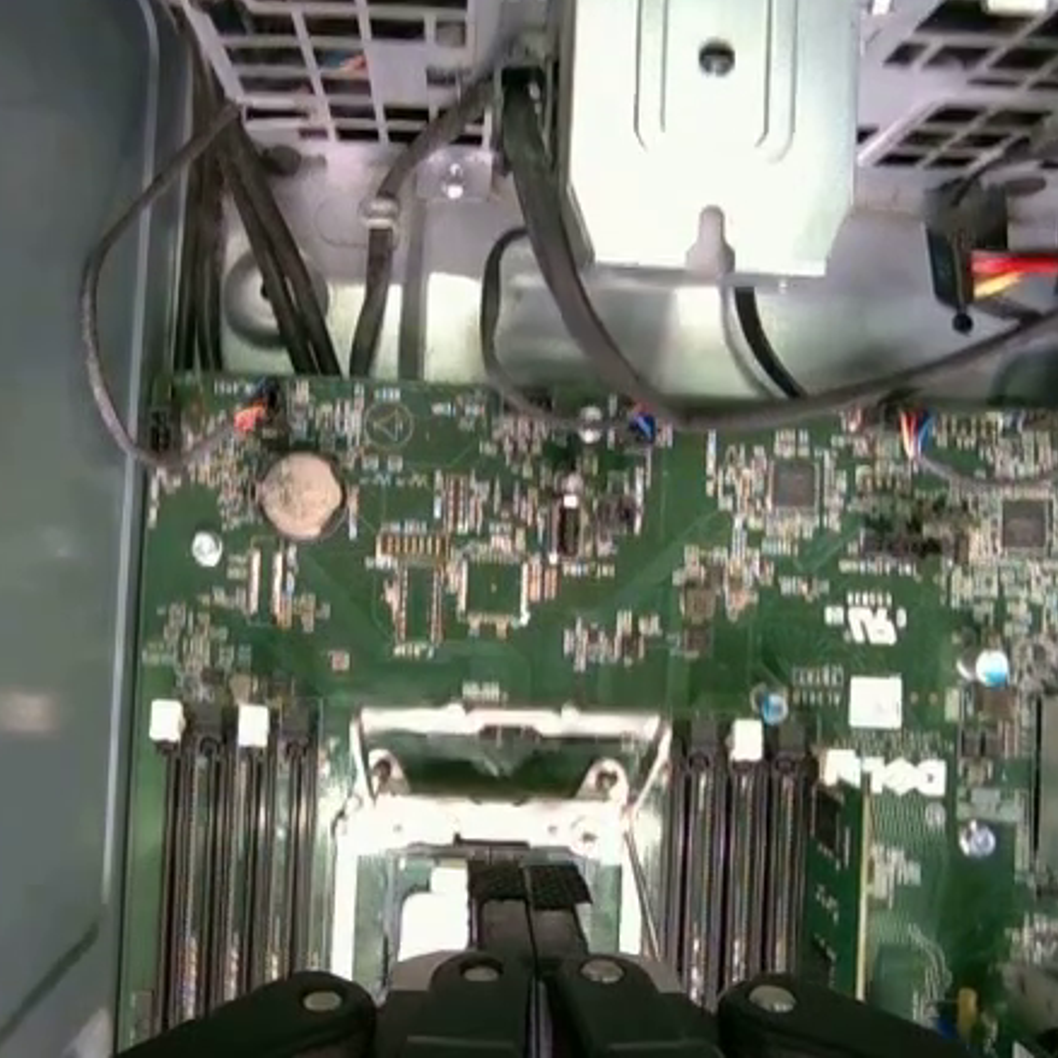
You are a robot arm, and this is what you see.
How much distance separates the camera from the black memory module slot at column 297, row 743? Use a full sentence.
The black memory module slot at column 297, row 743 lies at roughly 22.7cm from the camera.

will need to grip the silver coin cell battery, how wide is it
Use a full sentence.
The silver coin cell battery has a width of 1.9cm.

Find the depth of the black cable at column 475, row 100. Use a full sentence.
The scene depth at the black cable at column 475, row 100 is 21.2cm.

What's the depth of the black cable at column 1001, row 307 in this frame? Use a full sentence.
The estimated depth of the black cable at column 1001, row 307 from the camera is 22.1cm.

